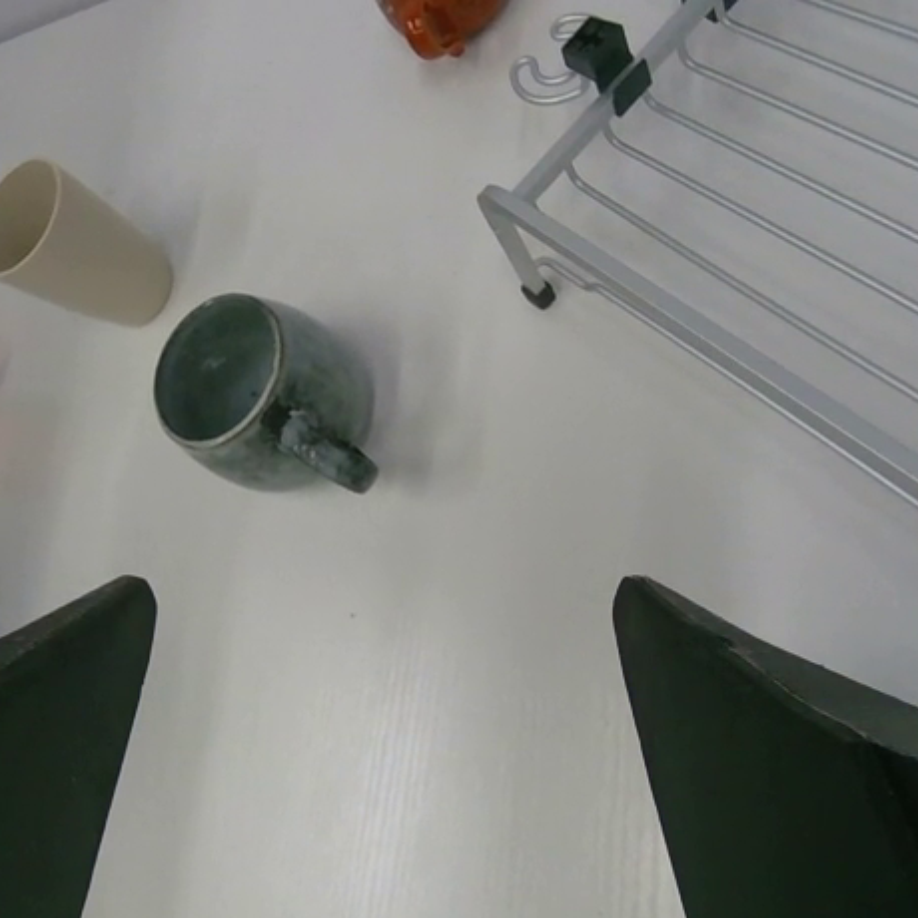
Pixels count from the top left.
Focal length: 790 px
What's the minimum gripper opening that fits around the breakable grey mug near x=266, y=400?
I'd say 11.1 centimetres.
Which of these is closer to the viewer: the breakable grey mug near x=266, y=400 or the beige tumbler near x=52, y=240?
I'd say the breakable grey mug.
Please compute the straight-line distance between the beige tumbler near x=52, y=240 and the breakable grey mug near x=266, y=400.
Best guess: 19.4 centimetres.
